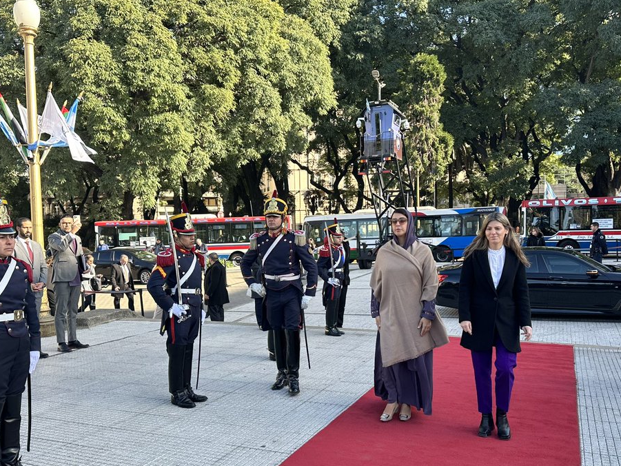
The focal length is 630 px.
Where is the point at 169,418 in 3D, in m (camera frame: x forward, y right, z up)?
(5.87, -1.32, -1.73)

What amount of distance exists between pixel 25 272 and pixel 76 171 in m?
25.2

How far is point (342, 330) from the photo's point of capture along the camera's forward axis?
424 inches

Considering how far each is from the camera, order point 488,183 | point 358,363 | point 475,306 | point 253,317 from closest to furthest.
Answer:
point 475,306
point 358,363
point 253,317
point 488,183

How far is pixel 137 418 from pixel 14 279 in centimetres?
206

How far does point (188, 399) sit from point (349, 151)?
129 ft

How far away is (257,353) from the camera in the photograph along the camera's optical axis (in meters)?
8.88

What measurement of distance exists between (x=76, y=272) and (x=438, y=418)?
582cm

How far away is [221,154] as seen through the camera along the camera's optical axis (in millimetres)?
27460

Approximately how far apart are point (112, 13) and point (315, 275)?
2076 centimetres

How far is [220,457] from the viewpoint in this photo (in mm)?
4796

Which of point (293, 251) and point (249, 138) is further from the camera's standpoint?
point (249, 138)

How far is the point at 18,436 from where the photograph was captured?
14.7ft

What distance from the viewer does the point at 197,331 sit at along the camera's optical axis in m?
6.46

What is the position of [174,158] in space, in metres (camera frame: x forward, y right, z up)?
(25.35, -5.42, 2.93)

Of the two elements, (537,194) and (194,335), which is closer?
(194,335)

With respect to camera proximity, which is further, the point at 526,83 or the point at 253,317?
the point at 526,83

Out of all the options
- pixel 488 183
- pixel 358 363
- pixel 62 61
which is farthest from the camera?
pixel 488 183

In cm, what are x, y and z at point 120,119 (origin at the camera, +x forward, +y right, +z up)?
(2411, -718, 426)

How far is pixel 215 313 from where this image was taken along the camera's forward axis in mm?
11256

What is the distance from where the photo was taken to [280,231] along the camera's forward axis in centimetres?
706

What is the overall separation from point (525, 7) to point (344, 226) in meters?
16.1

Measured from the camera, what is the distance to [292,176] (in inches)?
2593
